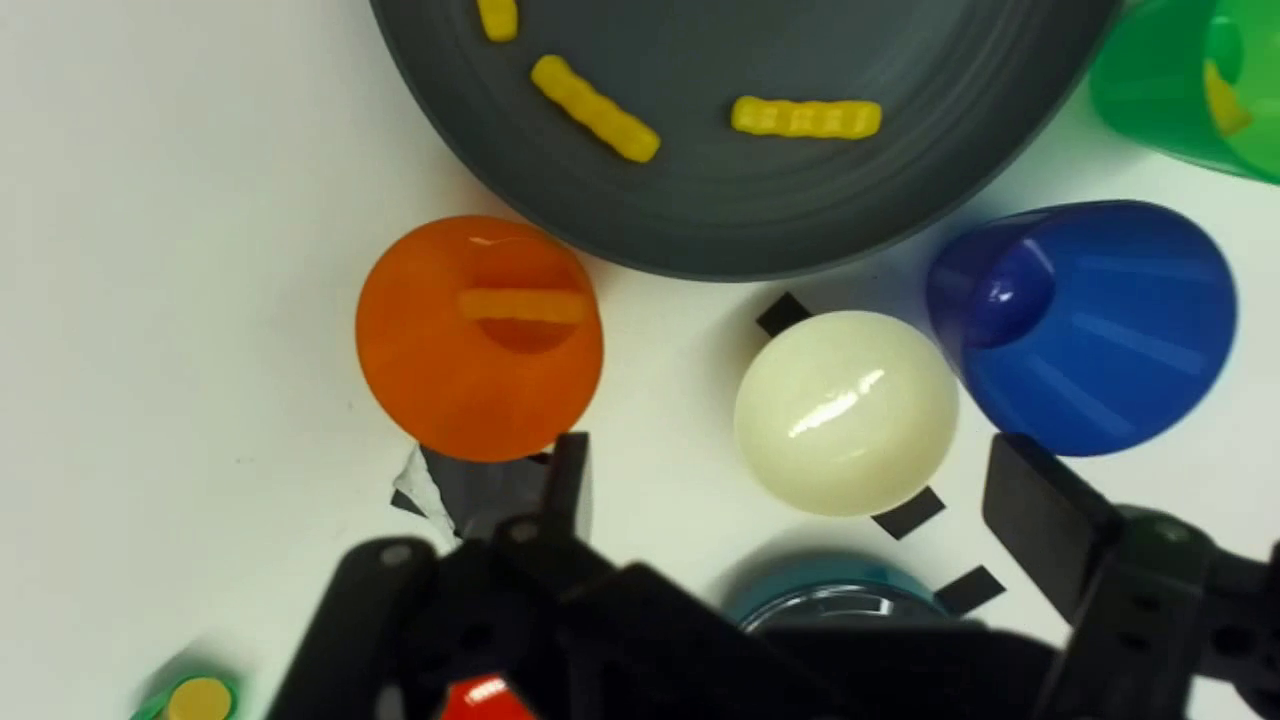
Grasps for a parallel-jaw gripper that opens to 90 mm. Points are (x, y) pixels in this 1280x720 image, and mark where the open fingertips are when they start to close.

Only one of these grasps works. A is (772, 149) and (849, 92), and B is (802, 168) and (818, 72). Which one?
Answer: B

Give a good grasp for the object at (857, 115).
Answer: [[799, 168], [809, 73]]

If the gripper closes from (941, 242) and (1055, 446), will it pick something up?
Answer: Yes

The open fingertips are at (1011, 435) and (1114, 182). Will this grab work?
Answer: Yes

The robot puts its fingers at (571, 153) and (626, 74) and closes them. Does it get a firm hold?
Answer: Yes

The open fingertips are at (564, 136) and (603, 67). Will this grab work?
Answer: Yes

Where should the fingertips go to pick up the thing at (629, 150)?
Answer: [[569, 151], [625, 74]]

